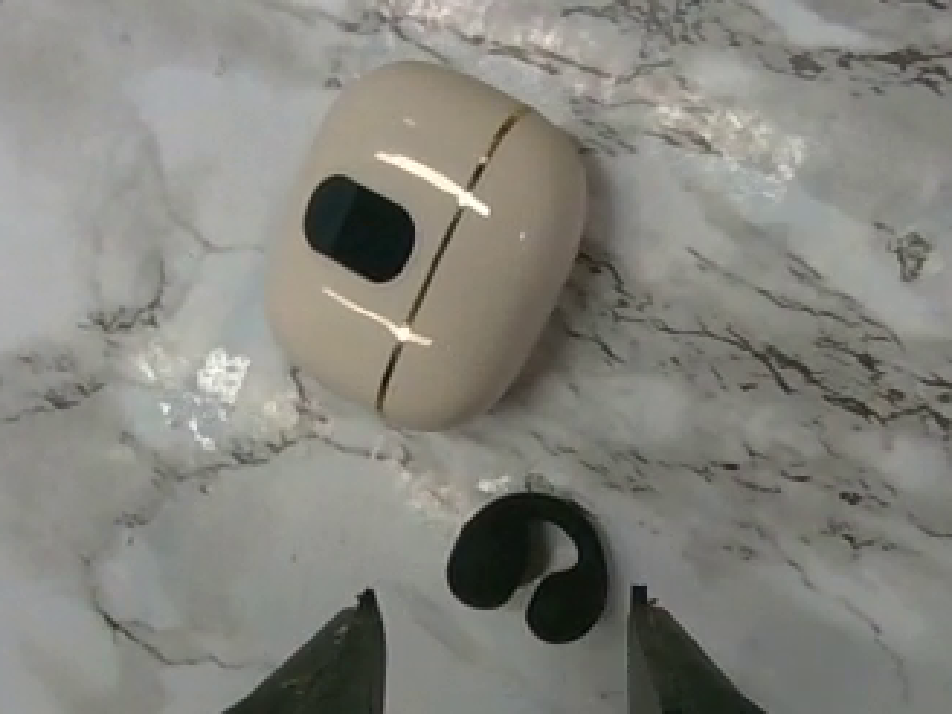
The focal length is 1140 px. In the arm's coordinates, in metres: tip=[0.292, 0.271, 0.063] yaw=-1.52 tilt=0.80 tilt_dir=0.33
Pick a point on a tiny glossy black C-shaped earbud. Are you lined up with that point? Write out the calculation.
Tiny glossy black C-shaped earbud: at (529, 570)
Spot straight below the gripper: (582, 578)
Error right in the picture ≈ -0.010 m
Error up in the picture ≈ 0.001 m
Picture right, in the arm's axes = (cos(yaw), sin(yaw)) = (cos(-1.52), sin(-1.52)) = (0.051, -0.999)
Picture up, in the arm's axes = (-sin(yaw), cos(yaw)) = (0.999, 0.051)
Move = error right × picture right + error up × picture up = -0.010 × (0.051, -0.999) + 0.001 × (0.999, 0.051) = (0.000, 0.010) m
New position = tip + move = (0.292, 0.271) + (0.000, 0.010) = (0.292, 0.281) m
Distance to move = √(0.000² + 0.010²) = 0.010 m
Lined up (within 0.02 m)? 0.010 < 0.02, so yes
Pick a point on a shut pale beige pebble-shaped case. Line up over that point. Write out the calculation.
Shut pale beige pebble-shaped case: at (431, 233)
Spot straight below the gripper: (582, 578)
Error right in the picture ≈ -0.017 m
Error up in the picture ≈ 0.055 m
Picture right, in the arm's axes = (cos(yaw), sin(yaw)) = (cos(-1.52), sin(-1.52)) = (0.051, -0.999)
Picture up, in the arm's axes = (-sin(yaw), cos(yaw)) = (0.999, 0.051)
Move = error right × picture right + error up × picture up = -0.017 × (0.051, -0.999) + 0.055 × (0.999, 0.051) = (0.054, 0.020) m
New position = tip + move = (0.292, 0.271) + (0.054, 0.020) = (0.346, 0.291) m
Distance to move = √(0.054² + 0.020²) = 0.058 m
Lined up before moving (within 0.02 m)? 0.058 ≥ 0.02, so no
